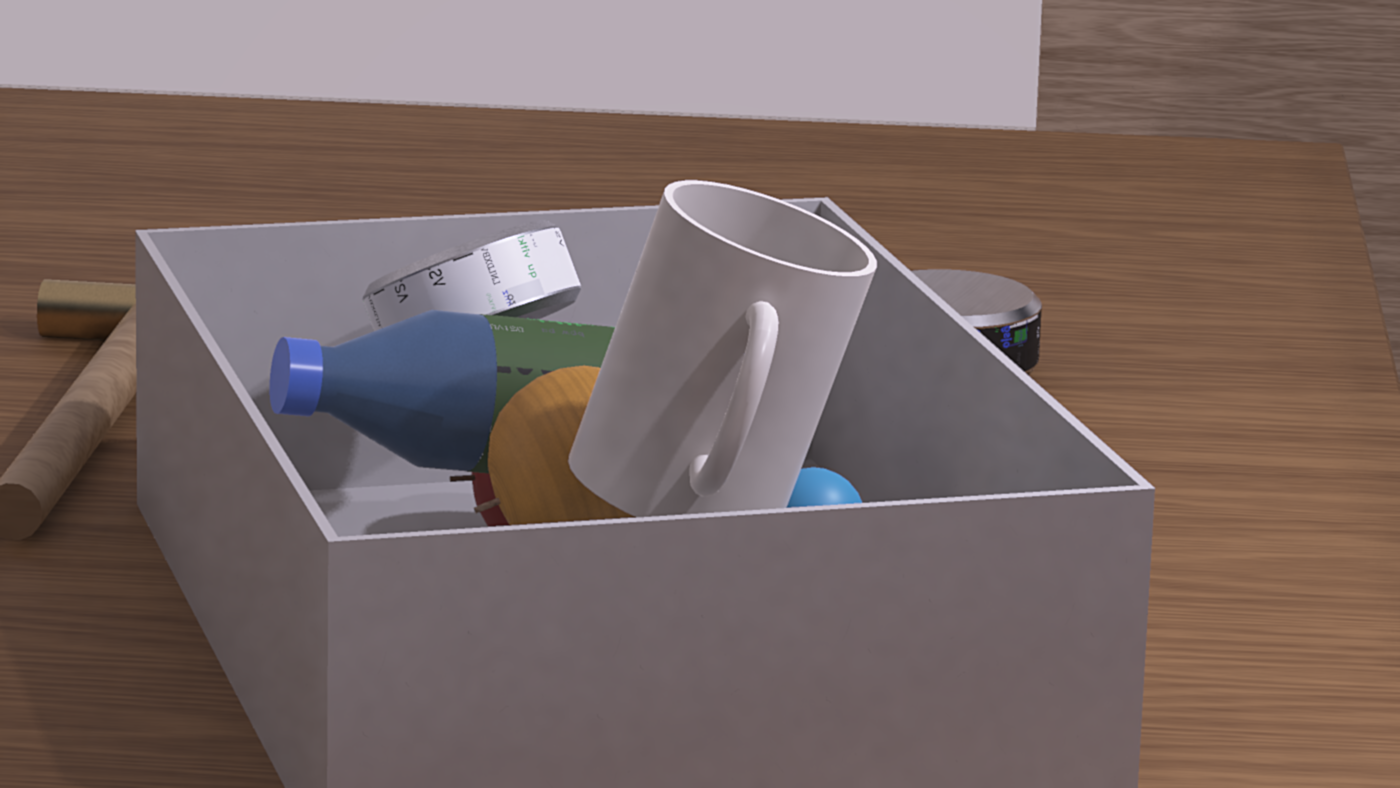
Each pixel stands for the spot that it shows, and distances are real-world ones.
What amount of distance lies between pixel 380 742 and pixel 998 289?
66.8 centimetres

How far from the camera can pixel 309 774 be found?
175.6 cm

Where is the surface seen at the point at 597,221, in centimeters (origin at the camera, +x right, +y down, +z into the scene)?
(-4.3, -7.3, 211.5)

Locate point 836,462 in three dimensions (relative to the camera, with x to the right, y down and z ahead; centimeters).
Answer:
(5.9, 2.9, 213.9)

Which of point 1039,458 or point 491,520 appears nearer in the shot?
point 1039,458

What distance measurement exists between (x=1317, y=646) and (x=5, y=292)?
731 mm

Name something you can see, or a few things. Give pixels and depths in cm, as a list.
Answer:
- hammer (81, 402): 215.1 cm

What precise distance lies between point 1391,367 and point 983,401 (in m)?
0.451

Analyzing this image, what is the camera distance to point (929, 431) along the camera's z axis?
2.012m

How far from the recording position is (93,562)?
203.0 cm

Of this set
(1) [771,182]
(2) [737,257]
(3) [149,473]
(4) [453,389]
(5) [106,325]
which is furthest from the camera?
(1) [771,182]

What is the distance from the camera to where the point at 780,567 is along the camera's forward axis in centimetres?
174.7

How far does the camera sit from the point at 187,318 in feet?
6.404

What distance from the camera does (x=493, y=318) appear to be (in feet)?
6.436

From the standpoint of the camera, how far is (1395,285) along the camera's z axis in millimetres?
3203

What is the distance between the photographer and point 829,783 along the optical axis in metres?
1.778

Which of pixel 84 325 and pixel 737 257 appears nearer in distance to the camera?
pixel 737 257

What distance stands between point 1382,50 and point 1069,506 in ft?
4.731
